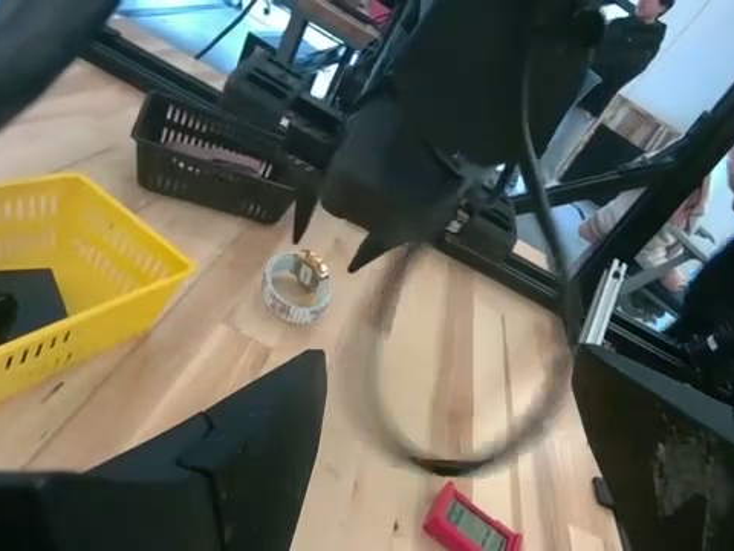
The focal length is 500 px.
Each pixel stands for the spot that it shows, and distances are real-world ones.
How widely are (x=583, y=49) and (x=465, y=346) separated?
1.225ft

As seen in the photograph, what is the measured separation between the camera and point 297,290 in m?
0.452

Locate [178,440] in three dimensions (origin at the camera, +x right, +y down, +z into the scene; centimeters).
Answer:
(-2.5, 2.2, 6.7)

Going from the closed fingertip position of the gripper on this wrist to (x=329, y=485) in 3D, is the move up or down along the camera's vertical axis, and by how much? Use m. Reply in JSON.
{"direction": "down", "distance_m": 0.113}

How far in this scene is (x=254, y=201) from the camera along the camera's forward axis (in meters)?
0.487

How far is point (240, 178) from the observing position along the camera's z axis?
46.7 cm

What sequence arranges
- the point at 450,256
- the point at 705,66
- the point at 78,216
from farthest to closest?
the point at 705,66, the point at 450,256, the point at 78,216

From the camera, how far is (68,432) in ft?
0.905

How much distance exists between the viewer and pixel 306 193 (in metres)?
0.312

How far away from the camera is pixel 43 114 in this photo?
0.492m

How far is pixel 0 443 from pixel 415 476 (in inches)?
9.46

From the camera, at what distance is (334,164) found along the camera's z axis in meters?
0.227

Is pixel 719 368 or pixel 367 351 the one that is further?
pixel 719 368

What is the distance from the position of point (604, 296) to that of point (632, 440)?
0.571 meters

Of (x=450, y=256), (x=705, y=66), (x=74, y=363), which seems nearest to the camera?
(x=74, y=363)

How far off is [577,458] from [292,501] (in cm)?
43.2

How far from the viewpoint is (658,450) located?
2.86 inches

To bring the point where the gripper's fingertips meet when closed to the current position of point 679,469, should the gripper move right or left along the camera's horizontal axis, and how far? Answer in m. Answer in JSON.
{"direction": "right", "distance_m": 0.025}

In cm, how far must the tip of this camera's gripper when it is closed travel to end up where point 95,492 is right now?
7.9

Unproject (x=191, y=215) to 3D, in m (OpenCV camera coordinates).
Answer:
(-0.159, -0.055, 0.470)

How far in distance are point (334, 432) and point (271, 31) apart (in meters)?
2.490

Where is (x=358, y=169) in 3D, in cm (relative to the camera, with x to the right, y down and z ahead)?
(-0.3, -4.8, 22.4)

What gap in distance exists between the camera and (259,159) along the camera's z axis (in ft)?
1.865

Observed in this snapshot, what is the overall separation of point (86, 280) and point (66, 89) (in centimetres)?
30.0

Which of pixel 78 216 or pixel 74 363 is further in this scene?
pixel 78 216

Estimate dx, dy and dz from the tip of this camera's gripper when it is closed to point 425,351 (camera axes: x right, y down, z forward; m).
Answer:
(0.037, 0.052, 0.359)
